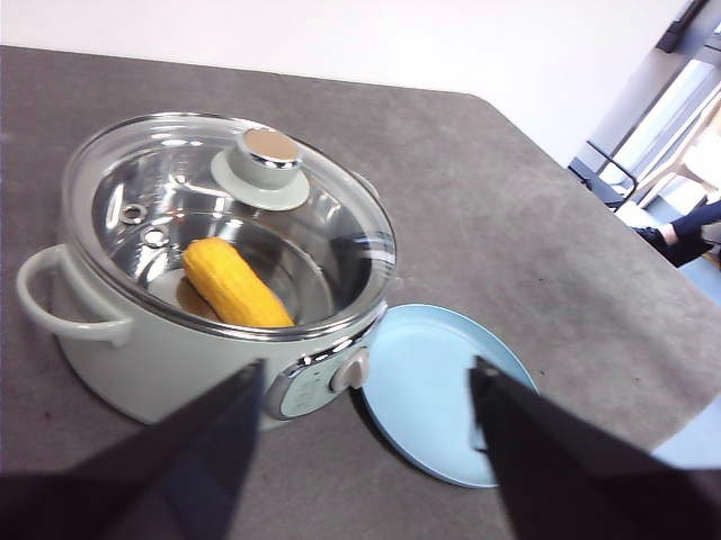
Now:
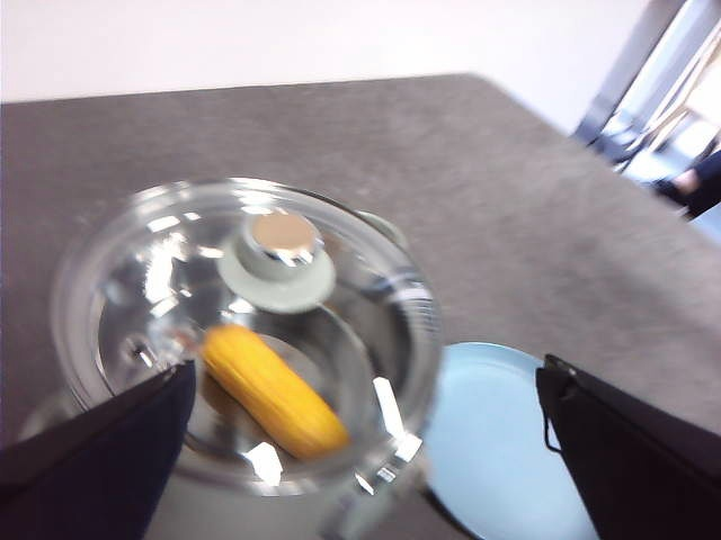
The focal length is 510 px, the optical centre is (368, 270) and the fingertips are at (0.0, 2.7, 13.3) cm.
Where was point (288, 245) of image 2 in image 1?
[273, 155]
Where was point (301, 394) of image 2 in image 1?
[265, 297]
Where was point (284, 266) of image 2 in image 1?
[266, 167]
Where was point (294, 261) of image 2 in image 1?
[276, 164]
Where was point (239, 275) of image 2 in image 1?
[227, 175]
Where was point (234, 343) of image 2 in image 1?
[214, 249]
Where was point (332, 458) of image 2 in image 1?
[282, 329]
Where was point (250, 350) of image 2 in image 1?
[227, 257]
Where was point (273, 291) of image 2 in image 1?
[253, 191]
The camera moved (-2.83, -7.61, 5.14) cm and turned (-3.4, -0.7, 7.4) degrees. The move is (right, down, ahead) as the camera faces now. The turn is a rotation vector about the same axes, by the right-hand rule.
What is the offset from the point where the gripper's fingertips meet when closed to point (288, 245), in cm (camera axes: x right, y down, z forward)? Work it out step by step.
In image 1: (273, 155)
Lens distortion: small
With the camera's turn undone = (273, 155) rotated by (3.4, 0.7, -7.4) degrees = (262, 136)
Shift in y = 136 − 245 = -109 px
Pixels from centre = 136 − 270 = -134 px
Depth = (focal length × move down − pixels from centre × move ahead) / shift = (510 × (-7.61) − (-134) × 5.14) / (-109) = (-3881.1 − (-688.76)) / (-109) = -3192.34 / (-109) = 29.3 cm
Right of the camera = (x − centre x) × depth / focal length = (288 − 368) × 29.3 / 510 = -4.6 cm
Down from the camera = (y − centre y) × depth / focal length = (245 − 270) × 29.3 / 510 = -1.4 cm
From the fingertips = (right, down, depth) − fingertips = (-4.6, -1.4, 29.3) − (0.0, 2.7, 13.3) = (-4.6, -4.1, 16.0) cm
Is that point where the fingertips would close? no
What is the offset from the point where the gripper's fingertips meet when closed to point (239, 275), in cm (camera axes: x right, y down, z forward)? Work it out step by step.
In image 1: (227, 175)
Lens distortion: small
With the camera's turn undone = (227, 175) rotated by (3.4, 0.7, -7.4) degrees = (219, 163)
Shift in y = 163 − 275 = -112 px
Pixels from centre = 163 − 270 = -107 px
Depth = (focal length × move down − pixels from centre × move ahead) / shift = (510 × (-7.61) − (-107) × 5.14) / (-112) = (-3881.1 − (-549.98)) / (-112) = -3331.12 / (-112) = 29.7 cm
Right of the camera = (x − centre x) × depth / focal length = (239 − 368) × 29.7 / 510 = -7.5 cm
Down from the camera = (y − centre y) × depth / focal length = (275 − 270) × 29.7 / 510 = 0.3 cm
From the fingertips = (right, down, depth) − fingertips = (-7.5, 0.3, 29.7) − (0.0, 2.7, 13.3) = (-7.5, -2.4, 16.4) cm
Is that point where the fingertips would close? no
